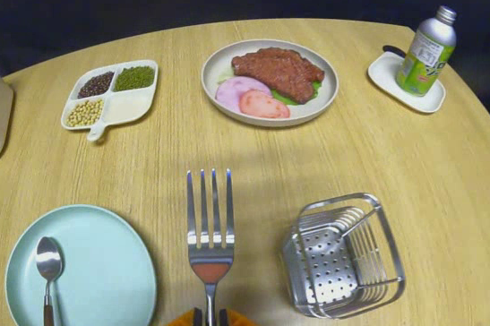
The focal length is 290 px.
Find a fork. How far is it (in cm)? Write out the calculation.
Pixel: (210, 264)
Endpoints: (189, 260), (232, 260)
Apparent size = 232 - 189 = 43 px
True size: about 2.2 cm
Depth = focal length * true size / apparent size = 290 * 2.2 / 43 = 14.8 cm
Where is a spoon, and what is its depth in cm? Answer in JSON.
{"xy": [50, 264], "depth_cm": 31.9}
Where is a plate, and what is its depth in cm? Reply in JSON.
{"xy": [102, 291], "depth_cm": 30.6}
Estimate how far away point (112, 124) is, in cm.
41.1
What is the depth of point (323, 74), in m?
0.404
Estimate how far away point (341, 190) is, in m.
0.330
